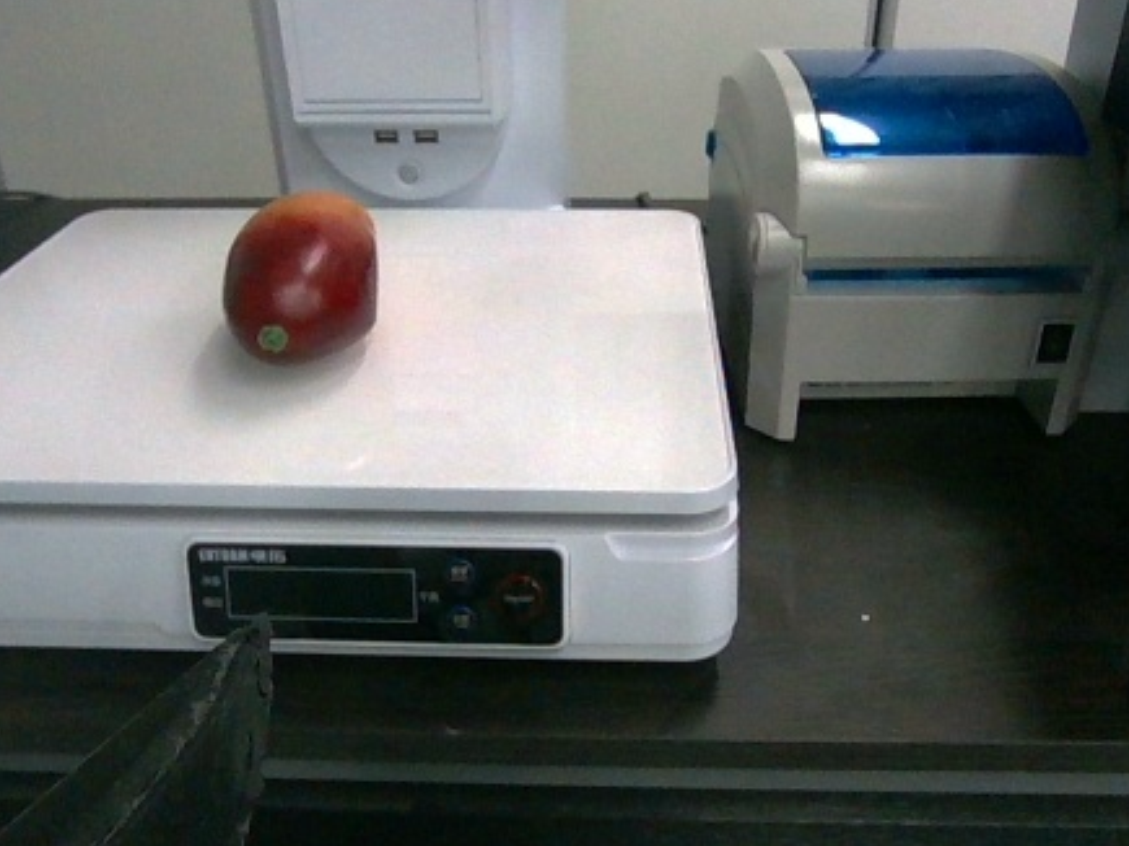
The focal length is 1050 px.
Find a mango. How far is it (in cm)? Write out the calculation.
Position in the image: (299, 273)
Edge pixels: (224, 276), (377, 276)
Apparent size = 377 - 224 = 153 px
Physical size: about 5.9 cm
Depth = focal length * physical size / apparent size = 1050 * 5.9 / 153 = 40.5 cm
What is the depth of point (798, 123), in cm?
49.0
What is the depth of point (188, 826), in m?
0.08
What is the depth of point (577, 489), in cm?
35.7
